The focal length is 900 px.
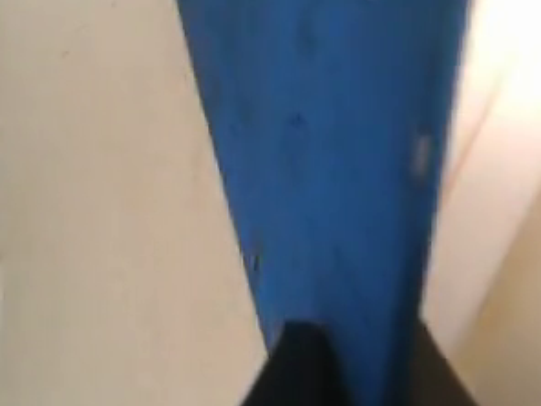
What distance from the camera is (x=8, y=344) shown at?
0.444 metres

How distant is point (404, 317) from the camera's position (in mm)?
92

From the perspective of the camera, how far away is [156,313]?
0.308 m

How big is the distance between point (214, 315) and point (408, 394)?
0.182 m

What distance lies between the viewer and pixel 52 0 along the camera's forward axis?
0.443 metres

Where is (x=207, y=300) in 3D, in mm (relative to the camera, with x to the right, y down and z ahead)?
(-19, 29, 278)

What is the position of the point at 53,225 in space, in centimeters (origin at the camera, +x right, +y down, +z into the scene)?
(-9.4, 0.9, 40.6)

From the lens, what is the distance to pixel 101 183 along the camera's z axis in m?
0.364

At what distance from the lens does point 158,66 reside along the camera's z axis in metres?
0.329

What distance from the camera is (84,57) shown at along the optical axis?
397mm

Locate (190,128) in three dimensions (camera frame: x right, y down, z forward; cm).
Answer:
(-2.6, -2.5, 30.1)

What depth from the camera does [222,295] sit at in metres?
0.271

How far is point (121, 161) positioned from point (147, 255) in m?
0.046

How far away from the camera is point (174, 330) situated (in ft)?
0.971
